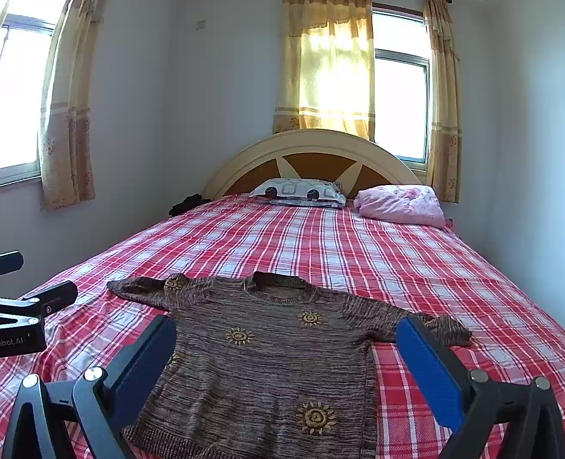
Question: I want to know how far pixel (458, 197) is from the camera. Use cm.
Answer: 173.8 cm

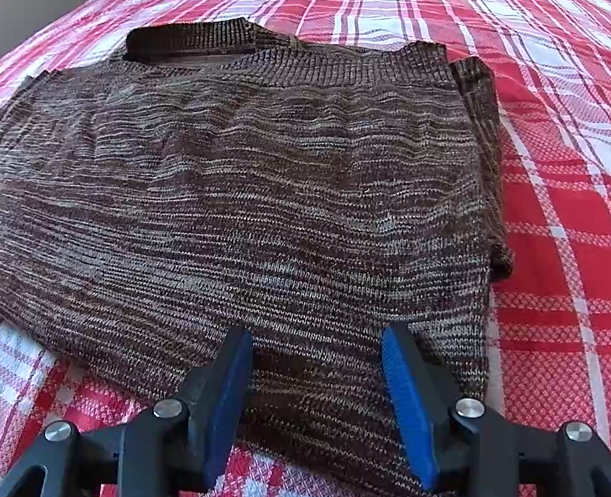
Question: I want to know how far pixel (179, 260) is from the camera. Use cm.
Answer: 14.4 cm

